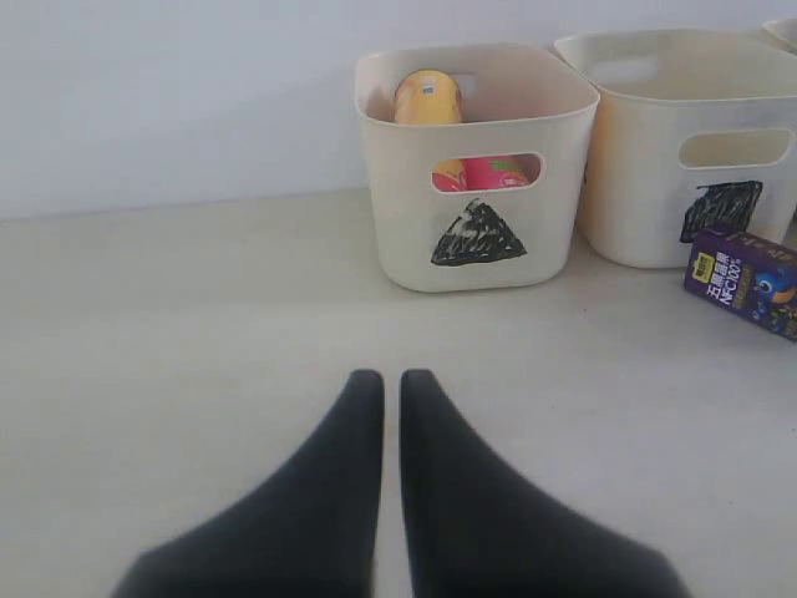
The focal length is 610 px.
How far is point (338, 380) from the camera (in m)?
0.424
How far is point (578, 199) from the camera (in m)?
0.490
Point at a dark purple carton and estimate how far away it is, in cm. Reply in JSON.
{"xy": [746, 278], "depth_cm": 43.6}
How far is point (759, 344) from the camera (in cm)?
42.5
